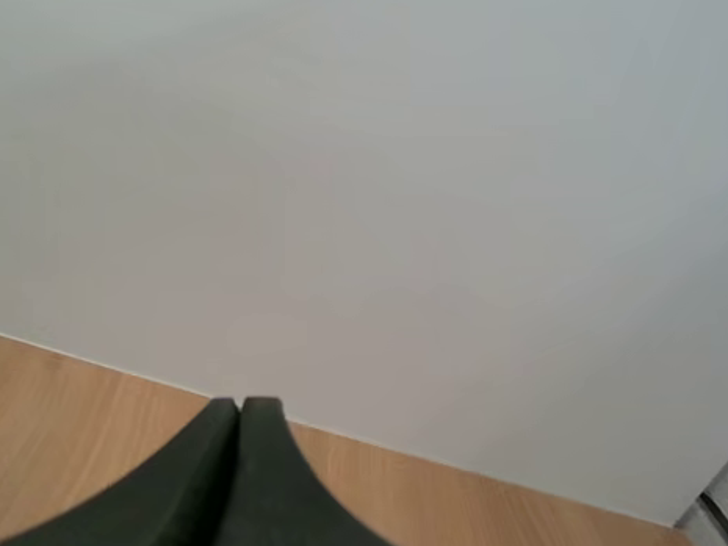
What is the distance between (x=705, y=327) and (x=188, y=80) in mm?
393

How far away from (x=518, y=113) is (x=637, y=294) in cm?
16.1

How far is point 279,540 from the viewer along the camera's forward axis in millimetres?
62

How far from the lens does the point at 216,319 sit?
42.7cm

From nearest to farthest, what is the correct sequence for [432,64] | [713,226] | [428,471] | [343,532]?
[343,532], [432,64], [713,226], [428,471]

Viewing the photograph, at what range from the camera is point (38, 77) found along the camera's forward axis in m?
0.343

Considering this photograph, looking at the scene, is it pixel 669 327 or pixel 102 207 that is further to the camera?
pixel 669 327

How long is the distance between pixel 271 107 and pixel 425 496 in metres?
0.302

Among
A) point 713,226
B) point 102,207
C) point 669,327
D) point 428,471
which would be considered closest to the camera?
point 102,207

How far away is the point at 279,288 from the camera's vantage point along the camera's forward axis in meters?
0.418

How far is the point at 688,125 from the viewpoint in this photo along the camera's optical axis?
384 millimetres

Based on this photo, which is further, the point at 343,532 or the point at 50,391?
the point at 50,391

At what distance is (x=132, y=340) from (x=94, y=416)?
6.1cm

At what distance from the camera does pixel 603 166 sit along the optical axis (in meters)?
0.393

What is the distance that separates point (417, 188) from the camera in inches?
15.40

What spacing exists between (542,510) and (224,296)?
0.304 meters

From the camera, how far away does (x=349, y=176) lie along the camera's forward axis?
1.261ft

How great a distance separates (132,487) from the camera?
73mm

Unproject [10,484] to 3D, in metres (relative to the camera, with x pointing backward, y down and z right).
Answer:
(-0.330, 0.121, -0.201)

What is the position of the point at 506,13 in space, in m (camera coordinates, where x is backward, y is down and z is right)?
(-0.347, -0.148, 0.080)

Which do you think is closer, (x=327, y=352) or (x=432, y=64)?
(x=432, y=64)

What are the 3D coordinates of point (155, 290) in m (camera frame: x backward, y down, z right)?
(-0.414, 0.012, -0.145)

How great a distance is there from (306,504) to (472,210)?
0.342 meters
